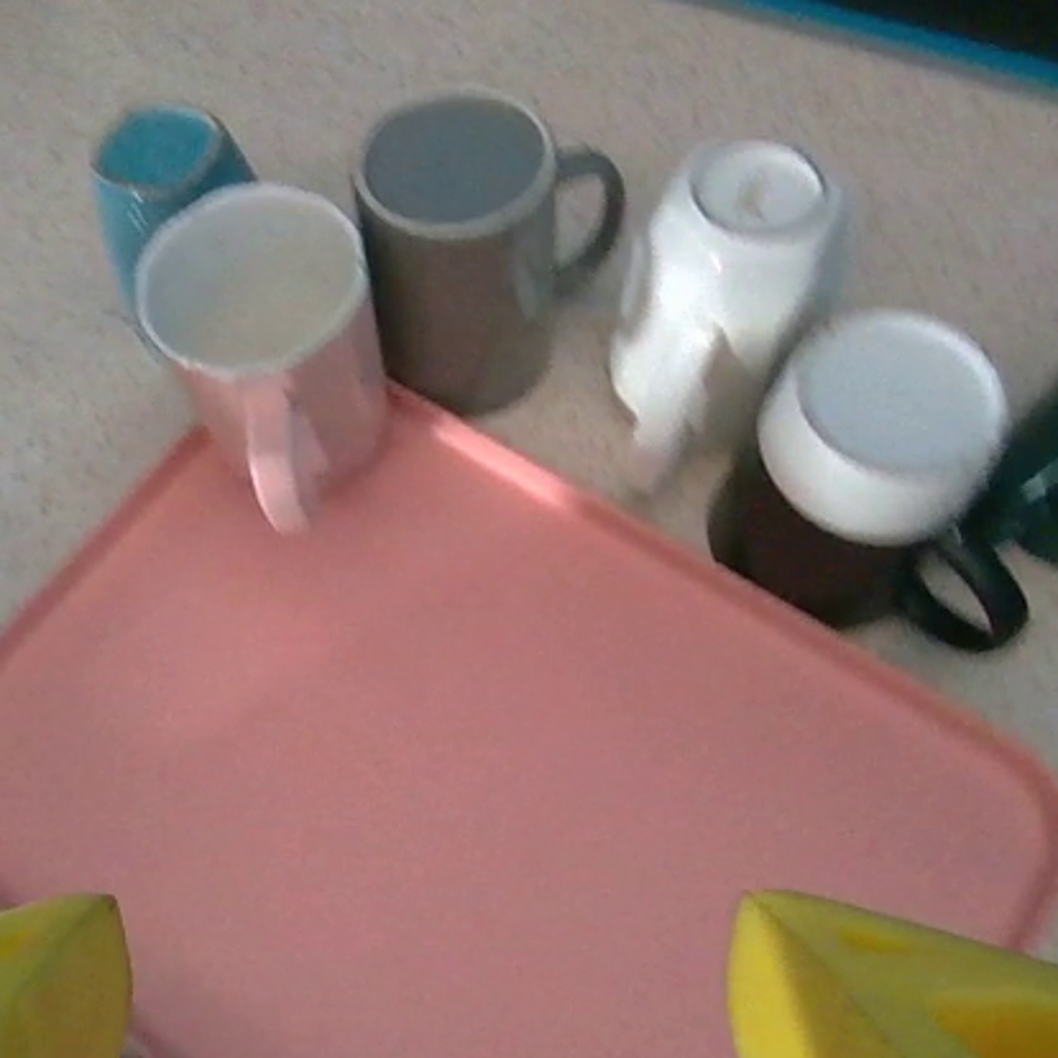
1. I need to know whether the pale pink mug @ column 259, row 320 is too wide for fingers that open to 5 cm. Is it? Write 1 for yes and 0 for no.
1
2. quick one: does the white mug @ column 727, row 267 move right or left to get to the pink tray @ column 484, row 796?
left
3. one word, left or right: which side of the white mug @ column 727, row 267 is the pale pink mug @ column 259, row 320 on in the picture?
left
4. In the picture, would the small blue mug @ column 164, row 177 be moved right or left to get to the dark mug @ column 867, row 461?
right
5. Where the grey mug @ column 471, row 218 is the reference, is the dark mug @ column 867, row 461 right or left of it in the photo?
right
